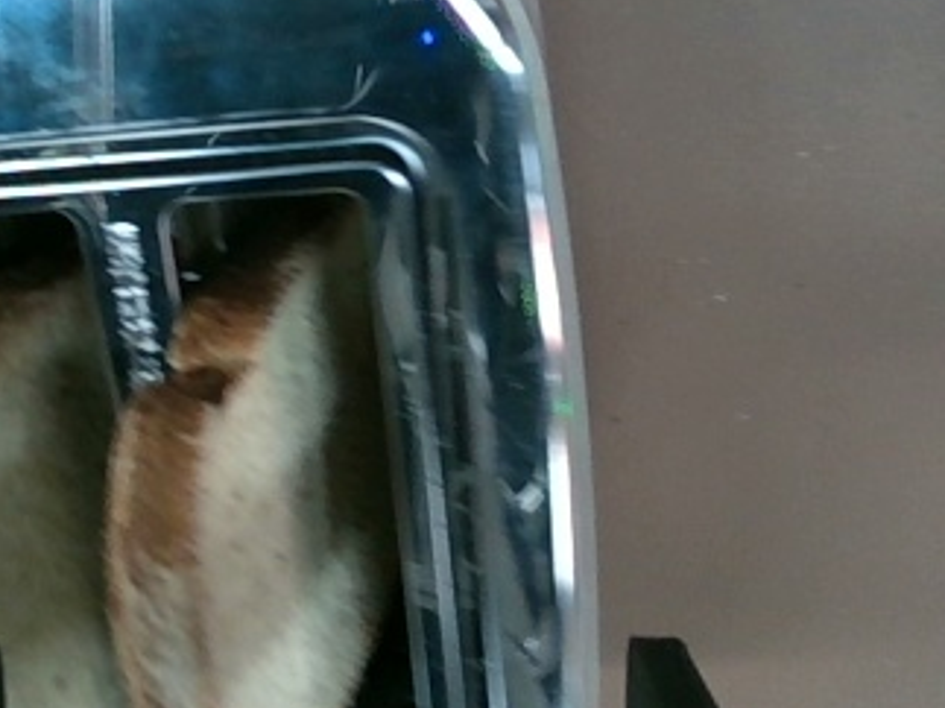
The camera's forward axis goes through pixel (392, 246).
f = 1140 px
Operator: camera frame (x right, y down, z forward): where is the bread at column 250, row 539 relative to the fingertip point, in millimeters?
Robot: [-14, -12, 30]
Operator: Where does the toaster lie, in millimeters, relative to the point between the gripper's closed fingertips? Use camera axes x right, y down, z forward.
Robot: [-41, -94, 24]
